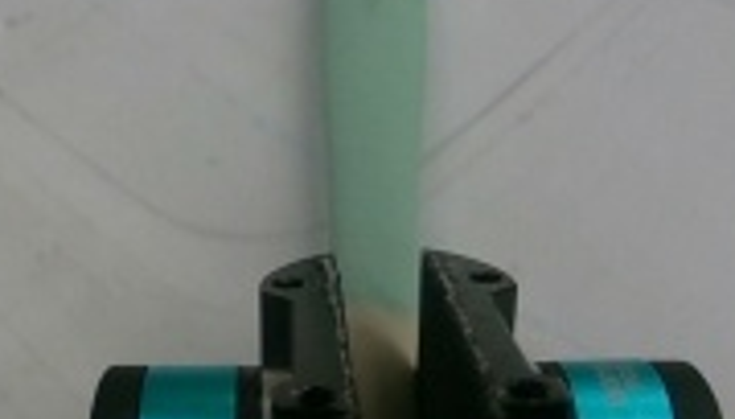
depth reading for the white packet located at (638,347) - not in this picture
pixel of the mint-green handle - (375,55)
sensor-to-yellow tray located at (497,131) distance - not in this picture
